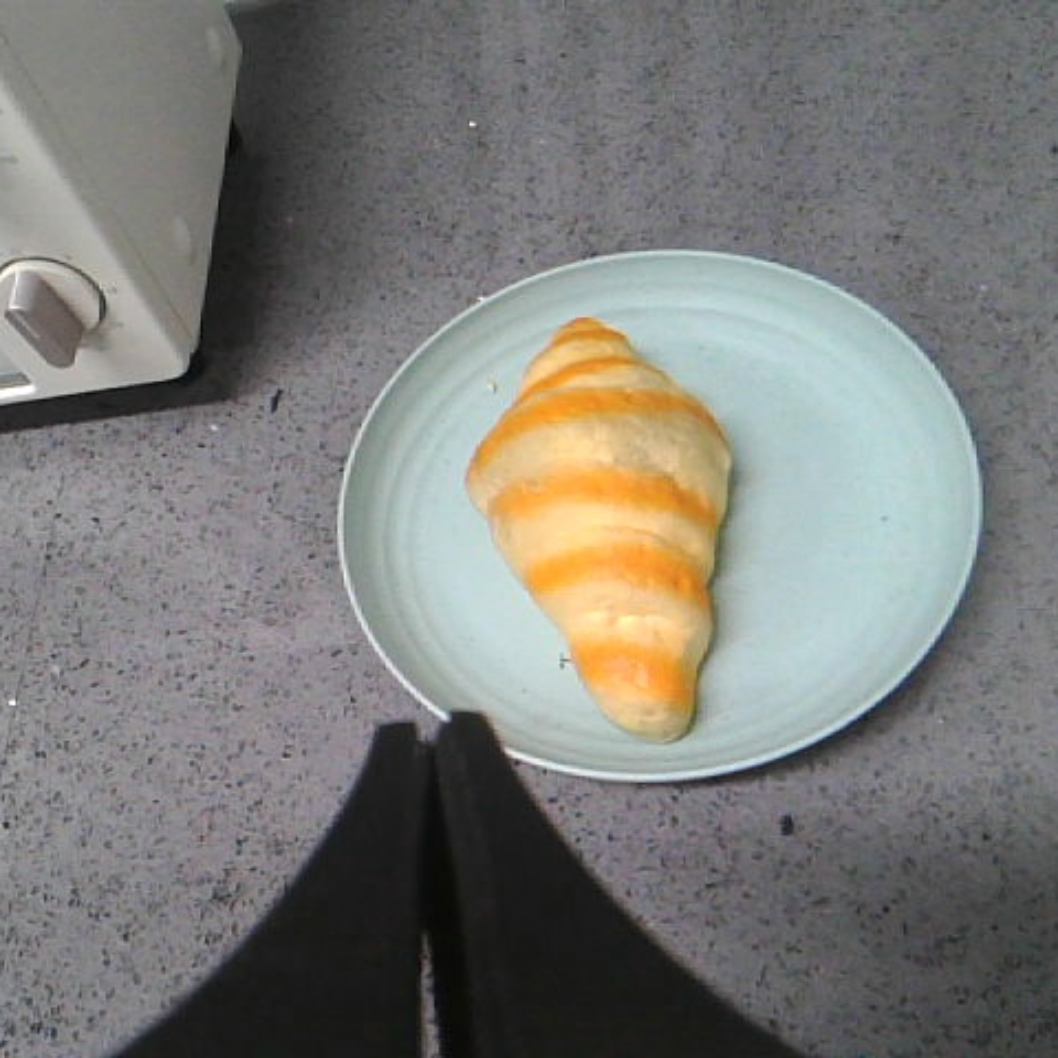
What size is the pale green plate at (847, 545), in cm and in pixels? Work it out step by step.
Physical span ~ 19.7 cm
Opposite edges: (340, 515), (979, 515)
Span in the image = 979 - 340 = 639 px
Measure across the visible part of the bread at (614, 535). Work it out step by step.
Physical span ~ 7.6 cm
Opposite edges: (530, 589), (731, 462)
Span in the image = sqrt((731 - 530)**2 + (589 - 462)**2) = 238 px
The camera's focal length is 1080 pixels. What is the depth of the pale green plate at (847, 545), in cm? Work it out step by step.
Distance from the camera = focal length * physical span / span in the image = 1080 * 19.7 / 639 = 33.3 cm
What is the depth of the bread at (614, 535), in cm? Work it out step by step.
Distance from the camera = focal length * physical span / span in the image = 1080 * 7.6 / 238 = 34.5 cm
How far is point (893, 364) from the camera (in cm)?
35.5
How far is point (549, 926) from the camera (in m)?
0.075
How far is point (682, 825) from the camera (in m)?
0.311
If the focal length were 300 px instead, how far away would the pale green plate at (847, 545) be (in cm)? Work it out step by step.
Distance from the camera = focal length * physical span / span in the image = 300 * 19.7 / 639 = 9.2 cm
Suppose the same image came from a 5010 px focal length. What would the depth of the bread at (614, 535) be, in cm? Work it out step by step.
Distance from the camera = focal length * physical span / span in the image = 5010 * 7.6 / 238 = 160.0 cm
